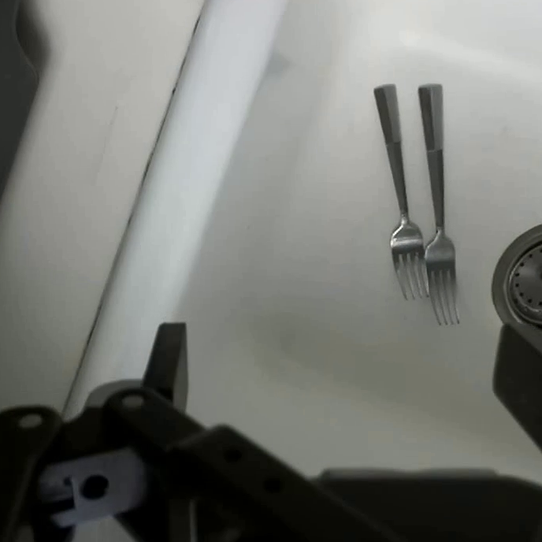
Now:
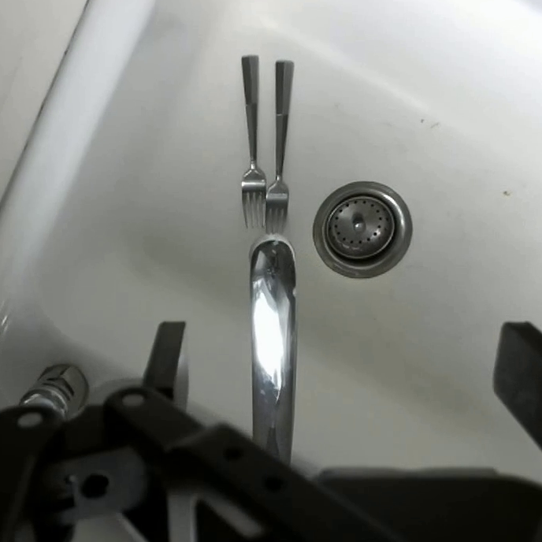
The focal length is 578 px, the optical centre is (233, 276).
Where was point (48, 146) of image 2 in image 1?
[161, 215]
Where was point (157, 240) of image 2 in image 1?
[288, 327]
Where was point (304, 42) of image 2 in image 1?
[456, 54]
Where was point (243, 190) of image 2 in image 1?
[395, 251]
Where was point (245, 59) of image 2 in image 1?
[379, 91]
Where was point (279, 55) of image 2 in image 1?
[422, 78]
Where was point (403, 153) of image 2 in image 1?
out of view
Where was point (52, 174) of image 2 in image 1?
[168, 251]
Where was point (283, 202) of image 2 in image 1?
[448, 262]
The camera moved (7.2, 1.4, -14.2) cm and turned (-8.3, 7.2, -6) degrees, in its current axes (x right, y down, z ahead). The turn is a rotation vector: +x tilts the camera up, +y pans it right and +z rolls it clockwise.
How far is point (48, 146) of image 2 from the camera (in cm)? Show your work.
Match in image 1: (161, 215)
Lens distortion: small
Without the rotation = (161, 215) rotated by (8.3, -7.2, 6) degrees = (94, 114)
Parallax in x = 94 − 48 = 46 px
Pixels from centre = 94 − 233 = -139 px
Depth = (focal length × move right − pixels from centre × move ahead) ÷ parallax = (578 × 7.2 − (-139) × (-14.2)) ÷ 46 = (4161.6 − 1973.8) ÷ 46 = 2187.8 ÷ 46 = 47.6 cm
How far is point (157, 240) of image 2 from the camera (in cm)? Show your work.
Match in image 1: (288, 327)
Lens distortion: small
Without the rotation = (288, 327) rotated by (8.3, -7.2, 6) degrees = (214, 245)
Parallax in x = 214 − 157 = 57 px
Pixels from centre = 214 − 233 = -19 px
Depth = (focal length × move right − pixels from centre × move ahead) ÷ parallax = (578 × 7.2 − (-19) × (-14.2)) ÷ 57 = (4161.6 − 269.8) ÷ 57 = 3891.8 ÷ 57 = 68.3 cm
